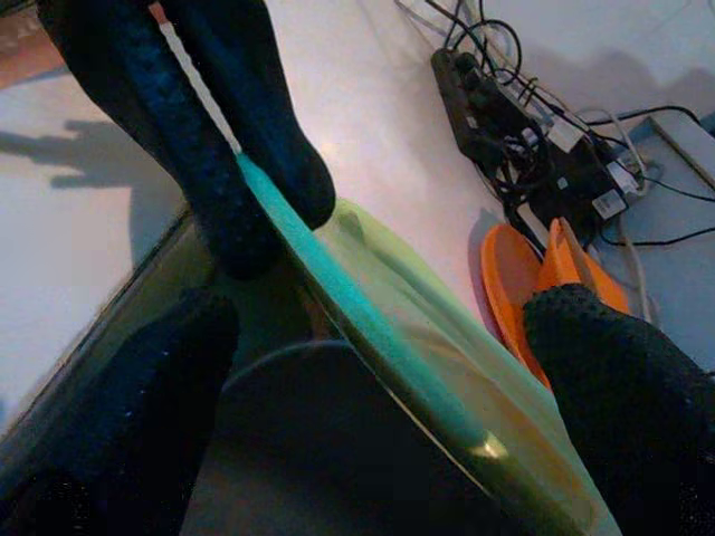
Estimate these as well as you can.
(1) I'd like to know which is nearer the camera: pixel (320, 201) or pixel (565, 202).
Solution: Pixel (320, 201).
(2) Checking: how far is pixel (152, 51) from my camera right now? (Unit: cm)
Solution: Roughly 8.4 centimeters.
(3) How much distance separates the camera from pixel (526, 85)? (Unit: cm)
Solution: Roughly 69.4 centimeters.
